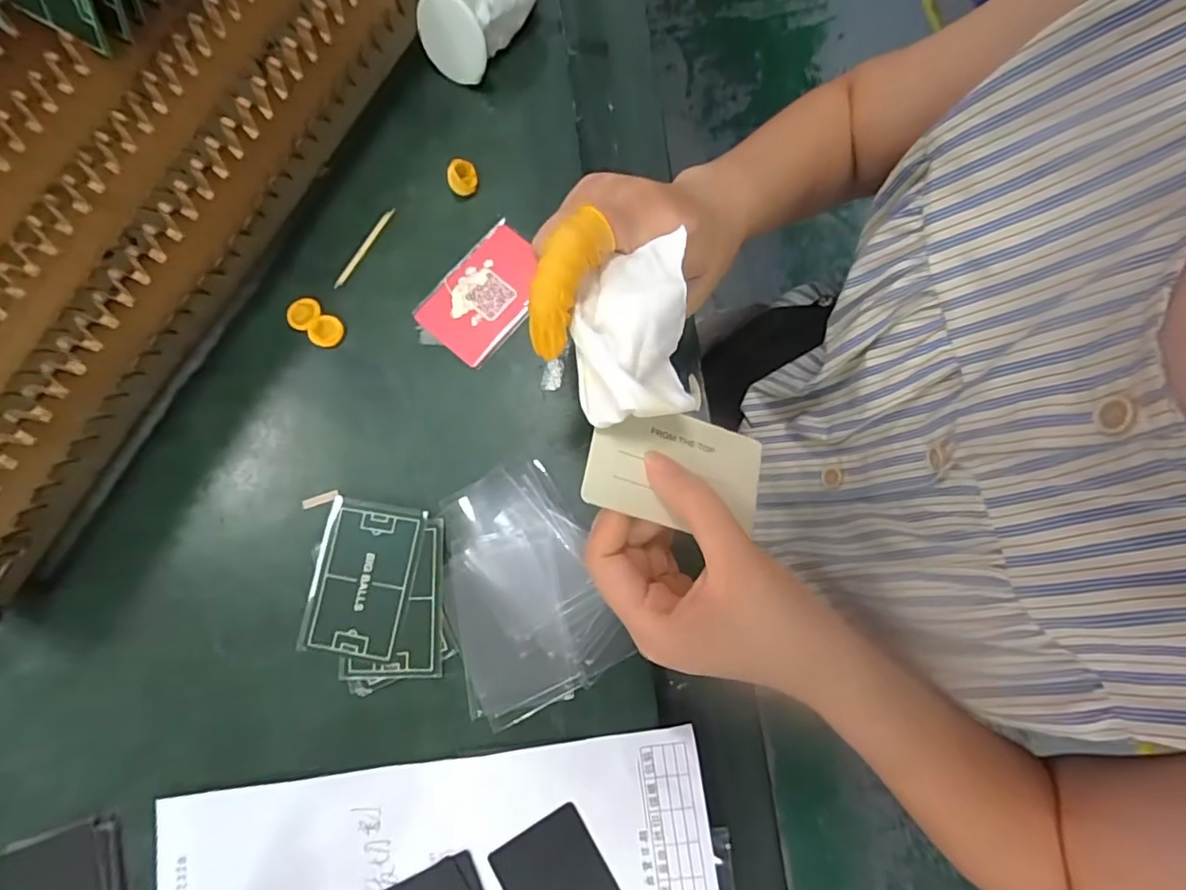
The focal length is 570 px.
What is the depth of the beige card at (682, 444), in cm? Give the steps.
Opposite edges: (588, 454), (757, 491)
Real size ≈ 7.8 cm
Apparent size = √((757 - 588)² + (491 - 454)²) = 173 px
Depth = focal length × real size / apparent size = 570 × 7.8 / 173 = 25.7 cm
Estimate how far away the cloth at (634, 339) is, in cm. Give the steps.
Opposite edges: (654, 239), (667, 415)
Real size ≈ 7.4 cm
Apparent size = √((667 - 654)² + (415 - 239)²) = 176 px
Depth = focal length × real size / apparent size = 570 × 7.4 / 176 = 24.0 cm
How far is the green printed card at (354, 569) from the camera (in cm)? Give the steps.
Opposite edges: (380, 503), (342, 656)
Real size ≈ 9.1 cm
Apparent size = √((380 - 342)² + (656 - 503)²) = 158 px
Depth = focal length × real size / apparent size = 570 × 9.1 / 158 = 32.8 cm
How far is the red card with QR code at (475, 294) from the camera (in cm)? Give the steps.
Opposite edges: (529, 244), (436, 342)
Real size ≈ 8.7 cm
Apparent size = √((529 - 436)² + (342 - 244)²) = 135 px
Depth = focal length × real size / apparent size = 570 × 8.7 / 135 = 36.7 cm
